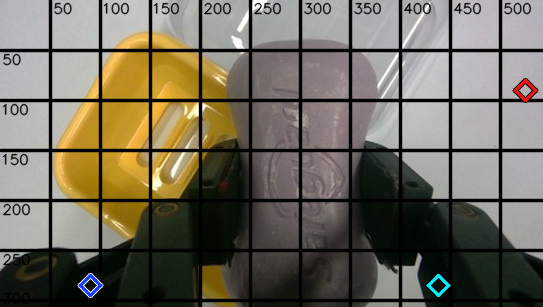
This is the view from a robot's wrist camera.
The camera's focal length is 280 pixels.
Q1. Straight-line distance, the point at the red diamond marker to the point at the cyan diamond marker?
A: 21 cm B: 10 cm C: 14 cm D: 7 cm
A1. C

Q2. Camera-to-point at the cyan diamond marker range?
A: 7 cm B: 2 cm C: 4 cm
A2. A

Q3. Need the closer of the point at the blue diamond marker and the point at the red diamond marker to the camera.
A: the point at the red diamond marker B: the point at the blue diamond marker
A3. B

